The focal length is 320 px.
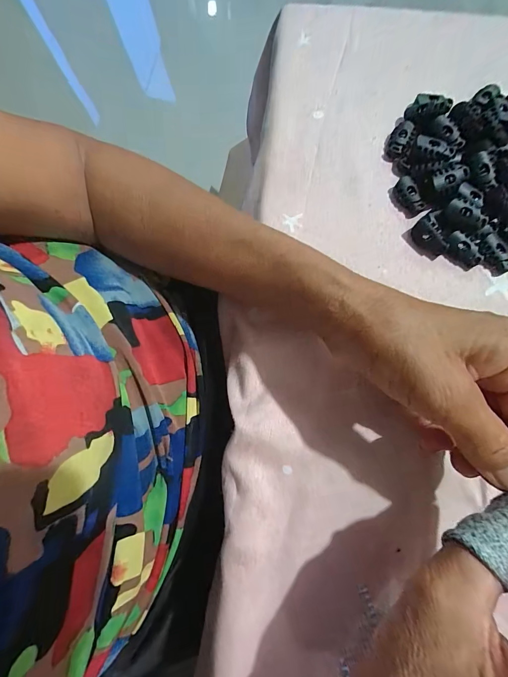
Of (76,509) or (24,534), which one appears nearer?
(24,534)

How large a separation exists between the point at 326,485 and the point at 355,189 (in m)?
0.220

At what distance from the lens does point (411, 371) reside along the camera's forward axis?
0.140m

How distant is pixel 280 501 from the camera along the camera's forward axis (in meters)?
0.200

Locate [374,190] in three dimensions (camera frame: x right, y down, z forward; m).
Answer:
(0.094, -0.115, 0.247)

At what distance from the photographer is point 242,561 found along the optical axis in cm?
19.4

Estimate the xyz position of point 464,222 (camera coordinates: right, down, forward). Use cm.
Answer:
(14.8, -8.2, 22.3)

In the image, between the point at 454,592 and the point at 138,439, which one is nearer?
the point at 454,592

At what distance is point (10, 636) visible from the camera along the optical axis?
0.106 meters

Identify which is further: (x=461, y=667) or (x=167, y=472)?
(x=167, y=472)

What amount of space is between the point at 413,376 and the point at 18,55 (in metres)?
1.577

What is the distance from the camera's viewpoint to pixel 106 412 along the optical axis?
15.4 cm

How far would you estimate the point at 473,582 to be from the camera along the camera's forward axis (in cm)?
12.5

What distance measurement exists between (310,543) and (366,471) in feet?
0.186

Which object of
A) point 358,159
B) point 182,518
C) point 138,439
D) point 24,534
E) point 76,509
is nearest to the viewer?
point 24,534

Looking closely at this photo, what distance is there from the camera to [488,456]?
0.140 m

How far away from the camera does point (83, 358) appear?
15.0cm

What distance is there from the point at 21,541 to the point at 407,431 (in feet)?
0.668

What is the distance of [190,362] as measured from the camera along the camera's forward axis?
231mm

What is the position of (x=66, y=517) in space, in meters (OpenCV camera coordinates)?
(-0.074, 0.070, 0.124)

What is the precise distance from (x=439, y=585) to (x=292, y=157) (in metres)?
0.274

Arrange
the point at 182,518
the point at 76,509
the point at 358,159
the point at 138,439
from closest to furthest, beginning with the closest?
the point at 76,509 < the point at 138,439 < the point at 182,518 < the point at 358,159

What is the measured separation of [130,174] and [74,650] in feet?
0.822
